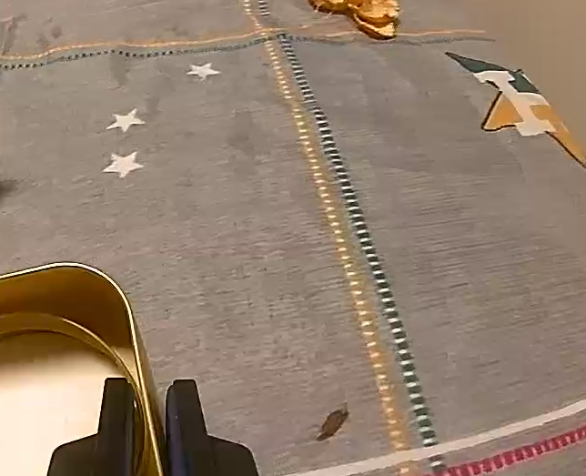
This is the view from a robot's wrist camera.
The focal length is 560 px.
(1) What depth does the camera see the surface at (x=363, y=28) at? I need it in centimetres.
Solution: 32.9
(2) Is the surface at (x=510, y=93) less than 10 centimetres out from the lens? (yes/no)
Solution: No.
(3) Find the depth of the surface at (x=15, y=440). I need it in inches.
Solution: 4.3
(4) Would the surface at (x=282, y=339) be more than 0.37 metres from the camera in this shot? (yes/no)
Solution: No.
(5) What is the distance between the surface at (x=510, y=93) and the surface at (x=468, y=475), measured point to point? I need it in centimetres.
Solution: 22.4
